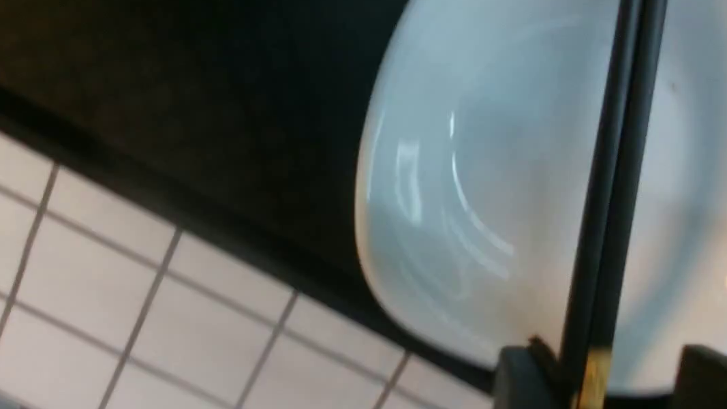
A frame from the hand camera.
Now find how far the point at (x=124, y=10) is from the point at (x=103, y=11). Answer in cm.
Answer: About 0.7 cm.
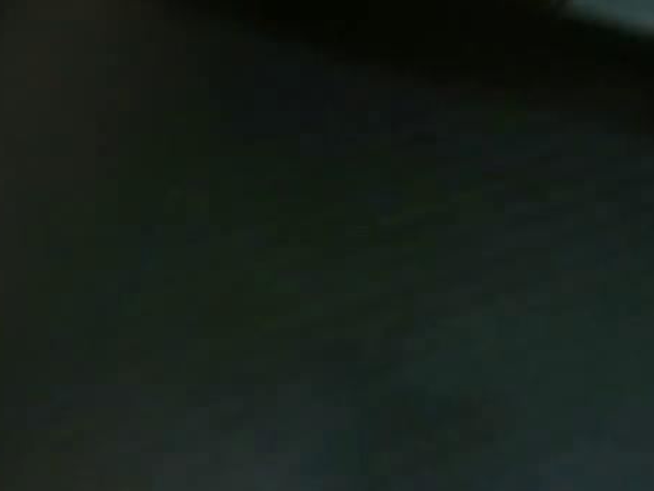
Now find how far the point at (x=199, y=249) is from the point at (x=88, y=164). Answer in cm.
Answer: About 5.0 cm.
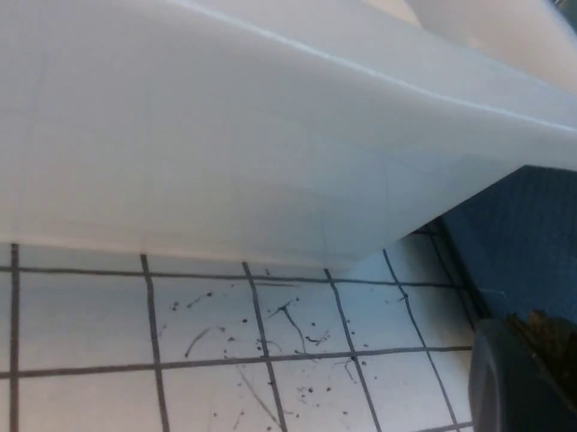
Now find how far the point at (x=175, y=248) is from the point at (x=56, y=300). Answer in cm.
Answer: About 5.4 cm.
